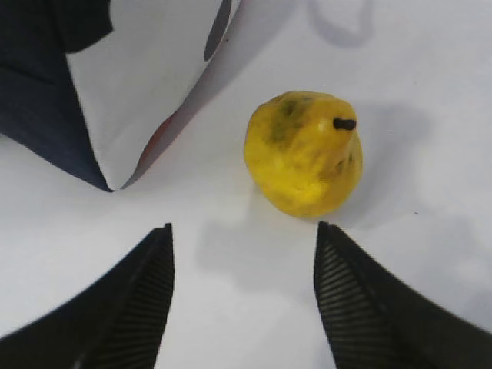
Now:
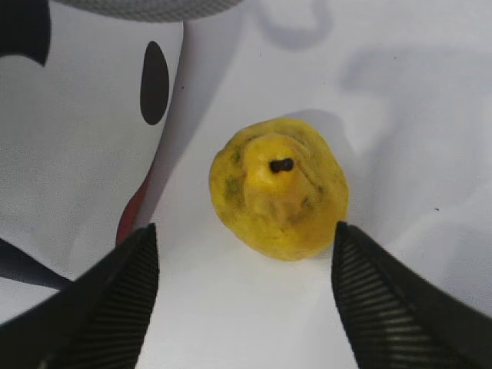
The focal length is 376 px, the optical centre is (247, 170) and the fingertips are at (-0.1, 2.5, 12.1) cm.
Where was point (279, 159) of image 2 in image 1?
[343, 119]
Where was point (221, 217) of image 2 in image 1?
[248, 160]
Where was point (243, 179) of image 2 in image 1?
[294, 128]
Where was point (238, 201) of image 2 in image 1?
[279, 148]
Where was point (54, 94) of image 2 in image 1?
out of view
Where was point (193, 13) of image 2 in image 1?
out of view
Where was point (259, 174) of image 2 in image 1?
[320, 126]
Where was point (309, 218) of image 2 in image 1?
[334, 180]
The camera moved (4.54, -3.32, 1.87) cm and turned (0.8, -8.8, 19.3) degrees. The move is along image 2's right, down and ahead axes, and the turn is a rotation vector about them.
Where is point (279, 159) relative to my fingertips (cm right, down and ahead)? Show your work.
Match in image 1: (343, 119)
Lens distortion: small
With the camera's turn undone = (343, 119) rotated by (-0.8, 8.8, -19.3) degrees = (383, 82)
Shift in x = 383 - 279 = 104 px
Pixels from centre = 383 - 247 = 136 px
Depth = (focal length * move right - pixels from centre * move ahead) / shift = (376 * 4.54 - 136 * 1.87) / 104 = (1707.04 - 254.32) / 104 = 1452.72 / 104 = 14.0 cm
Right of the camera = (x - centre x) * depth / focal length = (279 - 247) * 14.0 / 376 = 1.2 cm
Down from the camera = (y - centre y) * depth / focal length = (159 - 170) * 14.0 / 376 = -0.4 cm
From the fingertips = (right, down, depth) - fingertips = (1.2, -0.4, 14.0) - (-0.1, 2.5, 12.1) = (1.3, -2.9, 1.9) cm
Between the fingers? no
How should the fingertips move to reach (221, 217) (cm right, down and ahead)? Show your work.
Match in image 1: (248, 160)
Lens distortion: small
With the camera's turn undone = (248, 160) rotated by (-0.8, 8.8, -19.3) degrees = (303, 156)
Shift in x = 303 - 221 = 82 px
Pixels from centre = 303 - 247 = 56 px
Depth = (focal length * move right - pixels from centre * move ahead) / shift = (376 * 4.54 - 56 * 1.87) / 82 = (1707.04 - 104.72) / 82 = 1602.32 / 82 = 19.5 cm
Right of the camera = (x - centre x) * depth / focal length = (221 - 247) * 19.5 / 376 = -1.3 cm
Down from the camera = (y - centre y) * depth / focal length = (217 - 170) * 19.5 / 376 = 2.4 cm
From the fingertips = (right, down, depth) - fingertips = (-1.3, 2.4, 19.5) - (-0.1, 2.5, 12.1) = (-1.2, -0.1, 7.4) cm
Between the fingers? no
